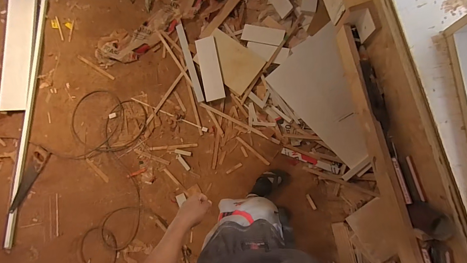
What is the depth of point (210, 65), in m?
1.294
